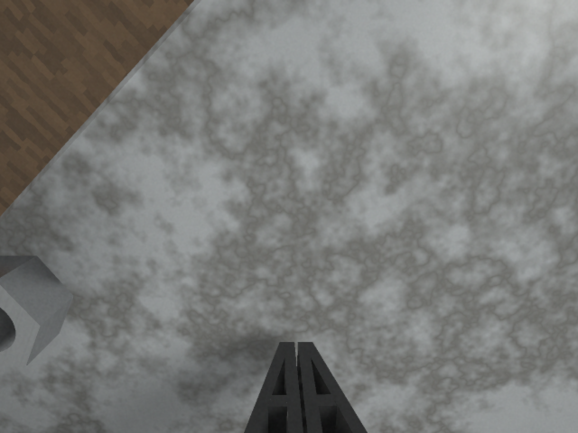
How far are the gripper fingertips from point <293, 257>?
3.4cm from the fingertips.
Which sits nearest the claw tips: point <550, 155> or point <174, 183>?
The answer is point <174, 183>.
